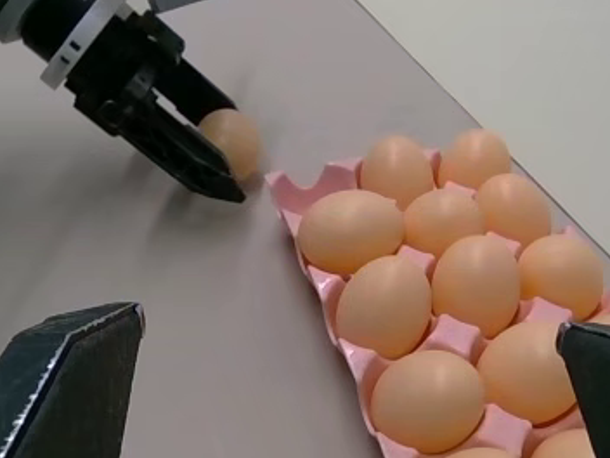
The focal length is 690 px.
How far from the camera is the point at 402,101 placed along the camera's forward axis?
20.21 inches

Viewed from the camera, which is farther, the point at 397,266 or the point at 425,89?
the point at 425,89

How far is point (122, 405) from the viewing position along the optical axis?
3.62 inches

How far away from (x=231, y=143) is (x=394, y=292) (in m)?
0.15

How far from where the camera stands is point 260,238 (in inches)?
14.95

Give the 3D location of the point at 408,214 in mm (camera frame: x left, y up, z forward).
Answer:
(-51, 7, 341)

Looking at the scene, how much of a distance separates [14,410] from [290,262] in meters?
0.31

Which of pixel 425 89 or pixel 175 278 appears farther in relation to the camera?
pixel 425 89

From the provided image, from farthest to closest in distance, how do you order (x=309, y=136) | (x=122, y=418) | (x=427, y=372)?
(x=309, y=136), (x=427, y=372), (x=122, y=418)

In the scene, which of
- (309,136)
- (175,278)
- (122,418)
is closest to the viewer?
(122,418)

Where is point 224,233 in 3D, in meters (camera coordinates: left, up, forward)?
(0.045, -0.003, 0.380)

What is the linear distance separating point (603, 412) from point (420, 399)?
0.17 m

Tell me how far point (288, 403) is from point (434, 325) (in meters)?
0.07

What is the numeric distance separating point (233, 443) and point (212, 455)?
0.01 metres

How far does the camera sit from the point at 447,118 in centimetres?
50.0

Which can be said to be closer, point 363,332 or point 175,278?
point 363,332

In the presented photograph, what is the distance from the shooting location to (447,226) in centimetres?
33.0

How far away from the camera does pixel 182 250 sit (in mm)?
365

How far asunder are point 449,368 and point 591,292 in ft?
0.32

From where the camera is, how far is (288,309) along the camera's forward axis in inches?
13.47

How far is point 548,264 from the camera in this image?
1.029ft

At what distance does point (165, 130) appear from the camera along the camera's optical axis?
35.4cm

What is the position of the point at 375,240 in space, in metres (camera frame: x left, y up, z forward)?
(-0.033, -0.005, 0.322)
